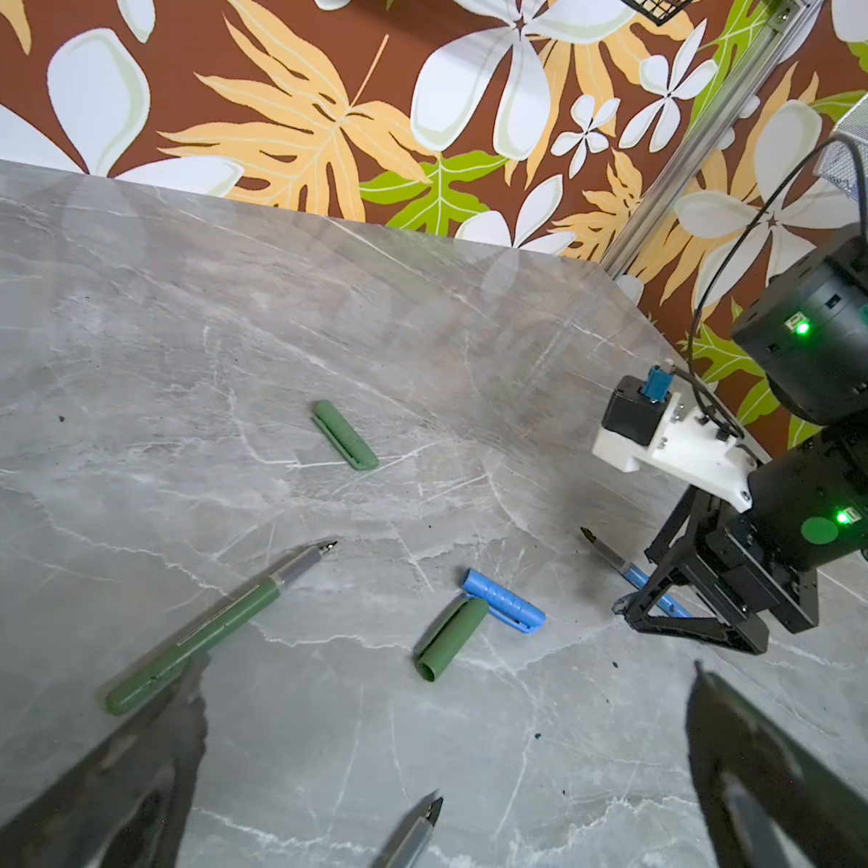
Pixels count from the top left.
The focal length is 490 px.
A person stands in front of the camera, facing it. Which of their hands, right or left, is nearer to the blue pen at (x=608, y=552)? left
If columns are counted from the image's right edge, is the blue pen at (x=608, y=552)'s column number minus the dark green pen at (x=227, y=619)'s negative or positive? negative
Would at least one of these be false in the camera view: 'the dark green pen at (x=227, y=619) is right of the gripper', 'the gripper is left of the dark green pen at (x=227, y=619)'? yes
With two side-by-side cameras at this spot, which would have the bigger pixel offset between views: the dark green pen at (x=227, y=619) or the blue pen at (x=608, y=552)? the dark green pen
